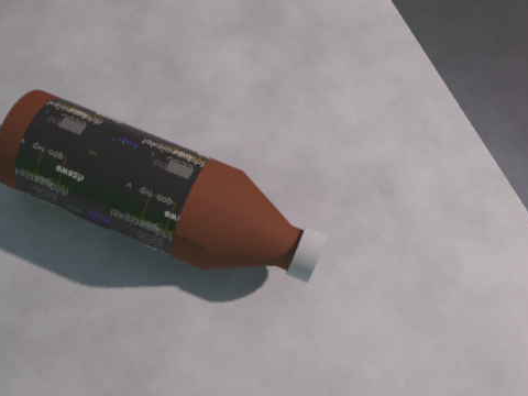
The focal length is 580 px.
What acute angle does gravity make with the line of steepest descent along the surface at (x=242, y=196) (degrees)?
60 deg

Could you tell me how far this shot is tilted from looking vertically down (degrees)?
26 deg

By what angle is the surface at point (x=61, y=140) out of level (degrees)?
10 deg

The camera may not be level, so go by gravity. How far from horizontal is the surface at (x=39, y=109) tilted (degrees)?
14 deg

